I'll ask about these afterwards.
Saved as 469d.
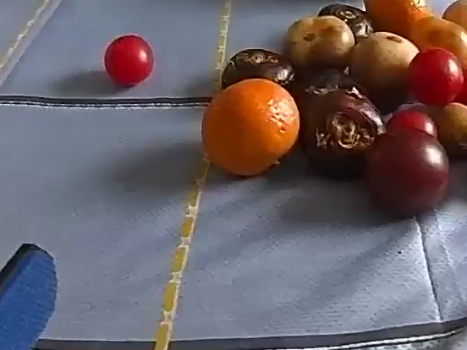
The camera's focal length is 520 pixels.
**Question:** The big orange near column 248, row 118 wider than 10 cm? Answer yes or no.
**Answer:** no

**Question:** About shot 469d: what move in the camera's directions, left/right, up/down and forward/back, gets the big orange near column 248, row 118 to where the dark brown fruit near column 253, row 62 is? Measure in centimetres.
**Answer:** right by 0.0 cm; up by 3.1 cm; forward by 6.9 cm

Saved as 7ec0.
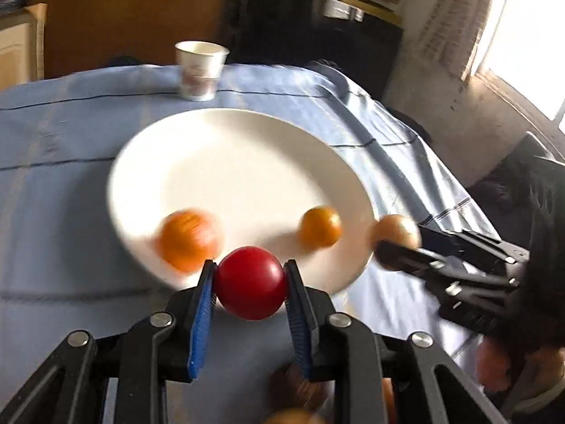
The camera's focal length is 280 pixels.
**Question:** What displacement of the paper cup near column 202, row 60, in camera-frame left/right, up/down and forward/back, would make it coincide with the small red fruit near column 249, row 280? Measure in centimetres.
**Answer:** right by 6.7 cm; down by 23.3 cm; back by 25.3 cm

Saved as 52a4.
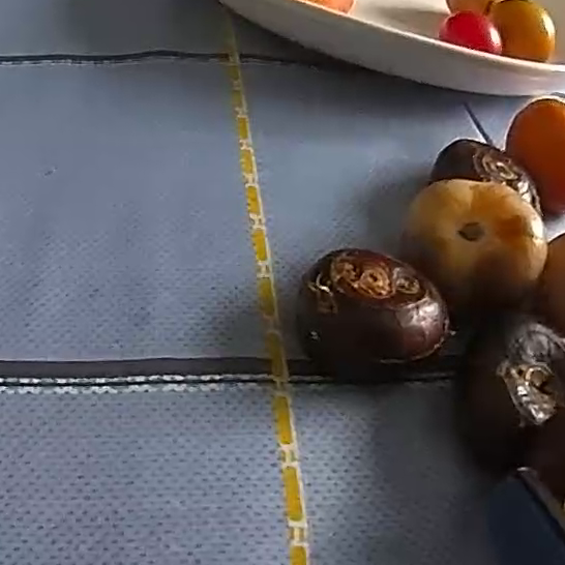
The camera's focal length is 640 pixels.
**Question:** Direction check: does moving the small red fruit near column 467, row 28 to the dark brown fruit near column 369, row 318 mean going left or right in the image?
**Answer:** left

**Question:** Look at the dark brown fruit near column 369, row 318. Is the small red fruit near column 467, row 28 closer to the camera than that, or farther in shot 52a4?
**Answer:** farther

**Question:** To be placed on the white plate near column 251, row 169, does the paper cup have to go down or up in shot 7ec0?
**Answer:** down

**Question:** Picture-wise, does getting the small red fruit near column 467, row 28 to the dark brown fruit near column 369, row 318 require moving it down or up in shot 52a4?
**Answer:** down

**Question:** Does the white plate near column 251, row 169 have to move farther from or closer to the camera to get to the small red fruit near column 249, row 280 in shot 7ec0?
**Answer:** closer

